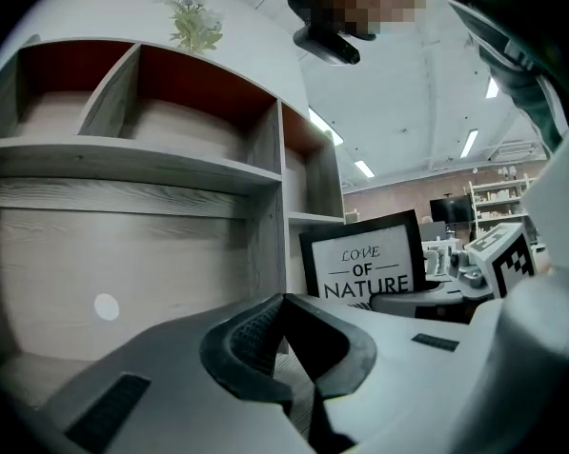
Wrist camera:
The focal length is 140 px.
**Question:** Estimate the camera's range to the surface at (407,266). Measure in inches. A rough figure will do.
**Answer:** Approx. 6 inches

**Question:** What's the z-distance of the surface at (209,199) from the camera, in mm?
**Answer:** Approx. 279 millimeters

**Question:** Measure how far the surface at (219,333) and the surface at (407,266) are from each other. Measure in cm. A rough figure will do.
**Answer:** Approx. 20 centimeters

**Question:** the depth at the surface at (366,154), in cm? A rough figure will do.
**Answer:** Approx. 318 centimeters

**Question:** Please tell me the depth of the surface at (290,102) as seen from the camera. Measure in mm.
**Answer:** Approx. 517 millimeters

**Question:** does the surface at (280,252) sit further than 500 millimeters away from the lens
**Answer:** No

